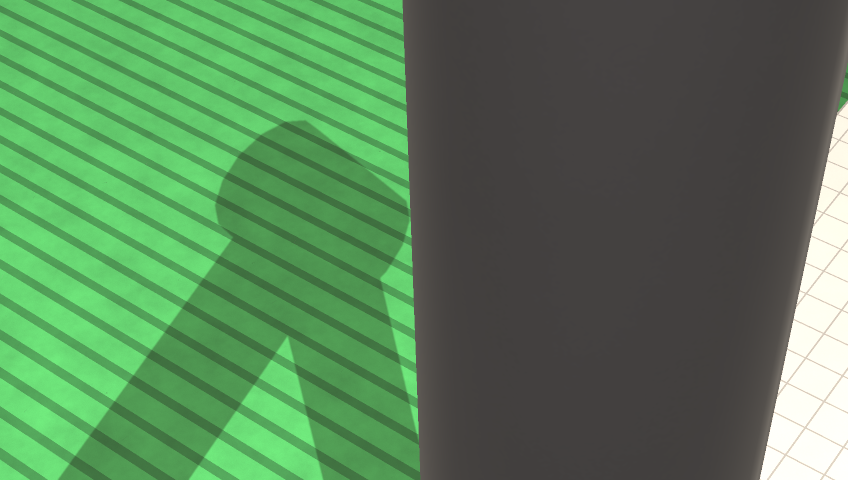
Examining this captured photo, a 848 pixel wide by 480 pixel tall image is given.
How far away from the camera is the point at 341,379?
1.890 metres

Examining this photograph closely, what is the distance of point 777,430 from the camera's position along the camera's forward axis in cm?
73.4

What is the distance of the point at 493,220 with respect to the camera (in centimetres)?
17.6

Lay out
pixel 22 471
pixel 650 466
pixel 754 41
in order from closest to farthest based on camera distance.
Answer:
pixel 754 41
pixel 650 466
pixel 22 471

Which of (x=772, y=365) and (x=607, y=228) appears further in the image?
(x=772, y=365)

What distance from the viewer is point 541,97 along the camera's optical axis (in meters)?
0.159

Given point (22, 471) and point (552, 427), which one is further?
point (22, 471)

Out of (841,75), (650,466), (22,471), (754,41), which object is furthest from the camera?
(22,471)

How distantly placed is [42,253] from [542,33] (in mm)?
1967

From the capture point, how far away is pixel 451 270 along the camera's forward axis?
18.7 cm

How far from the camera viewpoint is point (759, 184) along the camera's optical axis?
169 mm

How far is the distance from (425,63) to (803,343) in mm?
632

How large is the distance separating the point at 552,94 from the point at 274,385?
1.748 m

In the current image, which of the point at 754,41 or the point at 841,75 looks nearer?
the point at 754,41

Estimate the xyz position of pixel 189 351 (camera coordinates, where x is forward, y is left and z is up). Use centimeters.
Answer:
(192.7, 28.6, -13.6)

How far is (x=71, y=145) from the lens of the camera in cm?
220.5

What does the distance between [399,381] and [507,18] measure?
174.2 centimetres

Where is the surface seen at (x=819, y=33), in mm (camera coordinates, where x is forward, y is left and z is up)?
(160, -40, 21)

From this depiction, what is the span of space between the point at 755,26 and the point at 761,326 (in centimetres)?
5.0

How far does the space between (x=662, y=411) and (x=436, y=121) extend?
0.154 ft

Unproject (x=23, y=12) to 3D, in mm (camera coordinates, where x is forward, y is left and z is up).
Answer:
(2431, 615, 350)

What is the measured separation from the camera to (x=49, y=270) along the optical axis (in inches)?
79.97

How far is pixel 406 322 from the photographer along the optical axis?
1954mm
